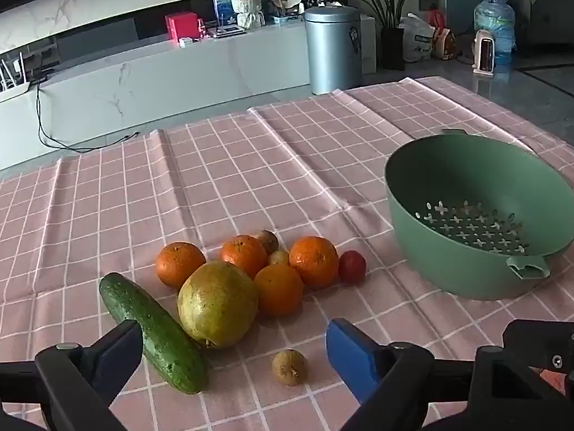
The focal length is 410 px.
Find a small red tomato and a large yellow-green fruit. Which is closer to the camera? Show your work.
Small red tomato: at (351, 266), depth ≈ 35.6 cm
Large yellow-green fruit: at (218, 305), depth ≈ 29.9 cm
Depths: 29.9 < 35.6
Closer: large yellow-green fruit
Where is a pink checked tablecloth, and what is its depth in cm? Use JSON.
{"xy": [11, 246], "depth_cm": 48.9}
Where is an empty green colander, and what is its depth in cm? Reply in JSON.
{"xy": [480, 212], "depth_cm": 40.6}
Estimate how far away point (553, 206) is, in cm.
32.0
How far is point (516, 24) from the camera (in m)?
2.028
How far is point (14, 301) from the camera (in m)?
0.401
